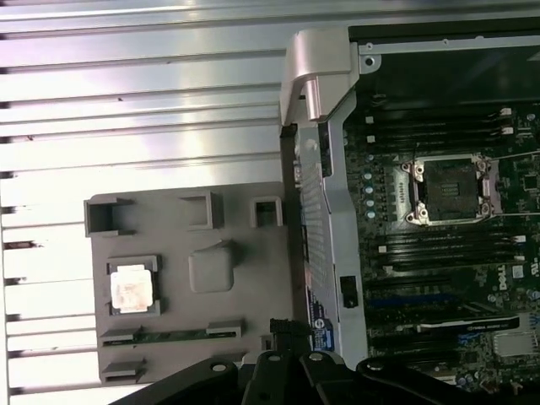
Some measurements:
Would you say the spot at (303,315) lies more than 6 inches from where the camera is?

yep

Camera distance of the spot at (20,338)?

14 inches

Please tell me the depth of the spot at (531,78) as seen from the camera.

12 inches

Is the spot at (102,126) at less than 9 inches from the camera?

nope

